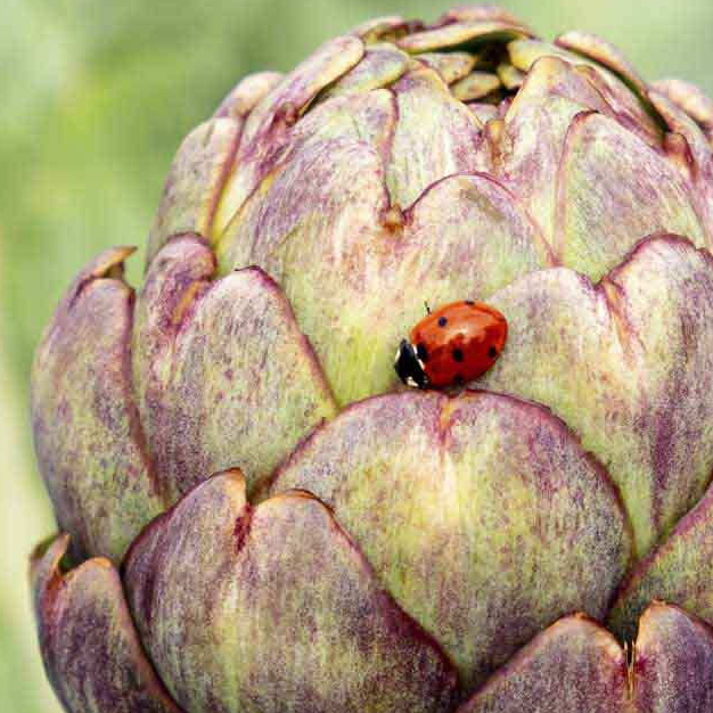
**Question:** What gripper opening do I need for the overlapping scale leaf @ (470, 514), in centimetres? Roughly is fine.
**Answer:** 2 centimetres.

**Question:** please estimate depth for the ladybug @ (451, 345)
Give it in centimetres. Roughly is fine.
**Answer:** 18 centimetres.

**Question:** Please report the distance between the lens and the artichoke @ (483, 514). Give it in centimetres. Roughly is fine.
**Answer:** 18 centimetres.

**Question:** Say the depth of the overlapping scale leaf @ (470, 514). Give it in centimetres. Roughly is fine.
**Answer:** 18 centimetres.

